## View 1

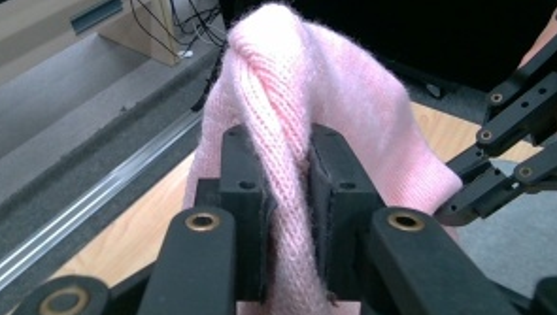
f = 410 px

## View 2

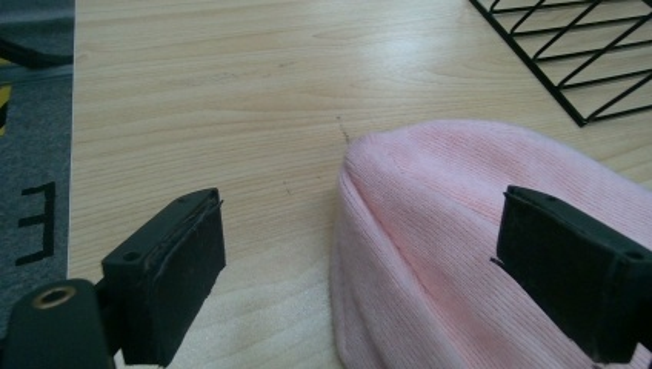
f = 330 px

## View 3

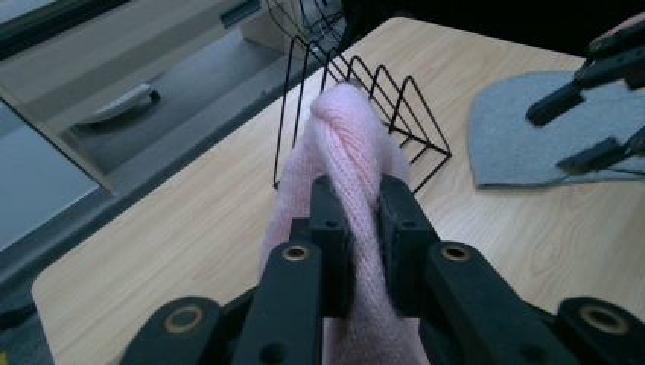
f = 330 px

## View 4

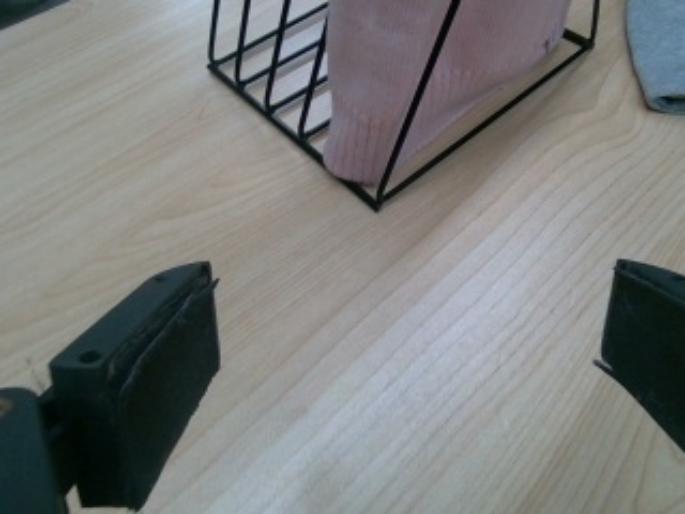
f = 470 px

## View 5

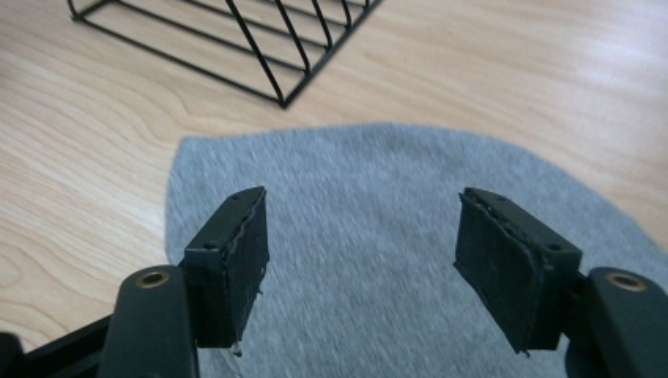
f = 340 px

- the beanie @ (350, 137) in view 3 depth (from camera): 10.1 centimeters
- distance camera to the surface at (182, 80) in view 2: 21.4 centimeters
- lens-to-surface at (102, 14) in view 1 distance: 138.6 centimeters
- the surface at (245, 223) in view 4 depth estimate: 23.4 centimeters
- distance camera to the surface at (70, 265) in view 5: 15.7 centimeters
